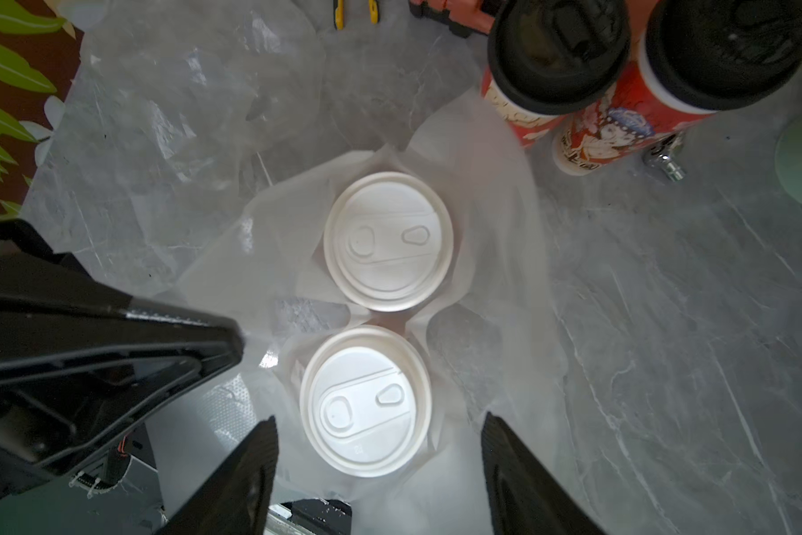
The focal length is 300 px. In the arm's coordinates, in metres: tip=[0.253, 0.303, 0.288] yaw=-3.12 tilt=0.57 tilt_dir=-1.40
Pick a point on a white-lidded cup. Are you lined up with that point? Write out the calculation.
White-lidded cup: pixel (366, 381)
Spot straight below the gripper: (388, 369)
Error right in the picture ≈ -0.013 m
Error up in the picture ≈ -0.008 m
Picture right, in the arm's axes = (cos(yaw), sin(yaw)) = (cos(-3.12), sin(-3.12)) = (-1.000, -0.022)
Picture up, in the arm's axes = (-sin(yaw), cos(yaw)) = (0.022, -1.000)
Move = error right × picture right + error up × picture up = -0.013 × (-1.000, -0.022) + (-0.008) × (0.022, -1.000) = (0.013, 0.008) m
Target = tip + move = (0.253, 0.303) + (0.013, 0.008) = (0.266, 0.311) m
Length of the move = √(0.013² + 0.008²) = 0.015 m
Lined up (within 0.02 m)? 0.015 < 0.02, so yes
